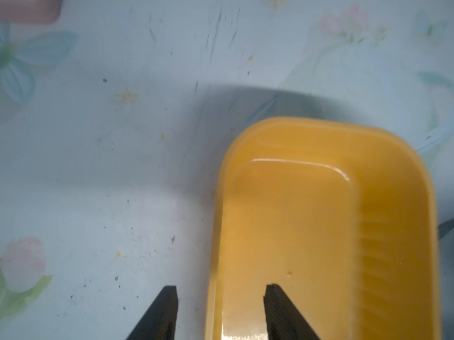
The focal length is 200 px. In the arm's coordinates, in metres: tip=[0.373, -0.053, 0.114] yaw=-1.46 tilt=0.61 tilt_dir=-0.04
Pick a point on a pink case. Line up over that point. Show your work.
Pink case: pixel (12, 3)
Spot straight below the gripper: (211, 241)
Error right in the picture ≈ -0.187 m
Error up in the picture ≈ 0.210 m
Picture right, in the arm's axes = (cos(yaw), sin(yaw)) = (cos(-1.46), sin(-1.46)) = (0.111, -0.994)
Picture up, in the arm's axes = (-sin(yaw), cos(yaw)) = (0.994, 0.111)
Move = error right × picture right + error up × picture up = -0.187 × (0.111, -0.994) + 0.210 × (0.994, 0.111) = (0.188, 0.209) m
Goal = tip + move = (0.373, -0.053) + (0.188, 0.209) = (0.561, 0.156) m
Length of the move = √(0.188² + 0.209²) = 0.281 m
Lined up before moving (within 0.02 m)? 0.281 ≥ 0.02, so no
